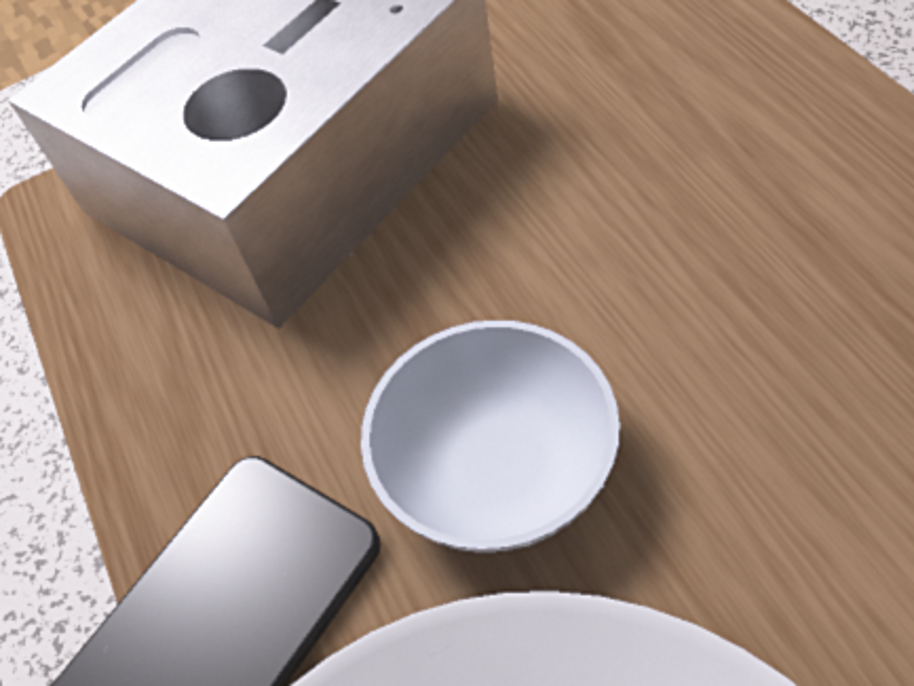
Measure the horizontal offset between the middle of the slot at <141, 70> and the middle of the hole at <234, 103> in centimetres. approx. 5.3 centimeters
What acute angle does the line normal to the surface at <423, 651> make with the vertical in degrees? approx. 29 deg
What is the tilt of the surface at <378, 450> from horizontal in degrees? approx. 69 deg
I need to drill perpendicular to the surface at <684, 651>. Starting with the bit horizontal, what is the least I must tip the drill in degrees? approx. 61 deg
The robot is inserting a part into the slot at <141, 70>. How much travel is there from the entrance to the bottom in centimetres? approx. 0.3 centimeters
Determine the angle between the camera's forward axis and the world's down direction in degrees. approx. 35 deg
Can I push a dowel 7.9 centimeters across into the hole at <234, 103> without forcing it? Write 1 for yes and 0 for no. 0
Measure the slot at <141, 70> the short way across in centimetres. approx. 2.3 centimeters
